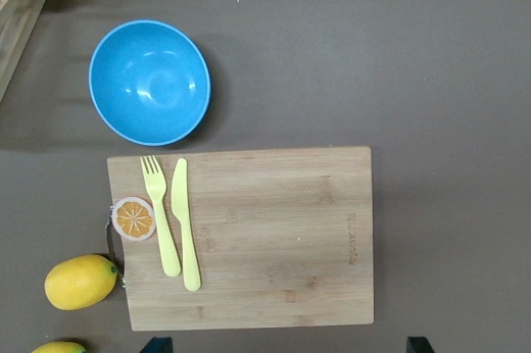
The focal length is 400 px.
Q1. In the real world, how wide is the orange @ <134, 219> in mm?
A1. 54mm

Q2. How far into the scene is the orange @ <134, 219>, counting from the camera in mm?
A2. 499mm

